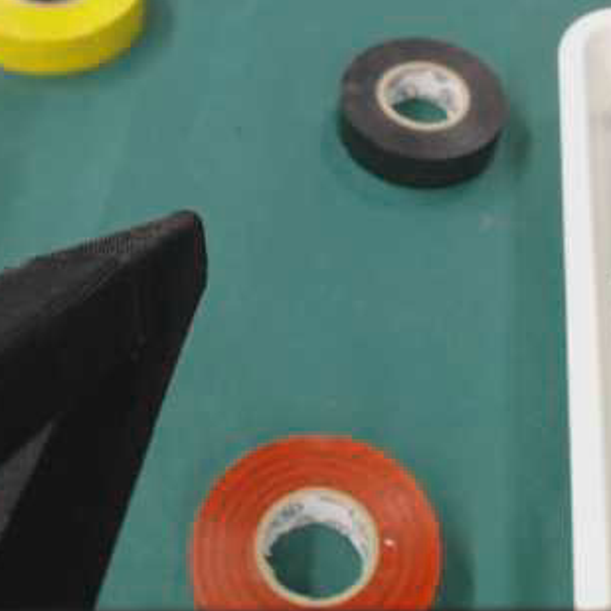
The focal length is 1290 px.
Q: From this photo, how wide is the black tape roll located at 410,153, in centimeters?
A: around 6.4 centimeters
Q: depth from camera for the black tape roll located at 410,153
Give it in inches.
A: around 18.6 inches
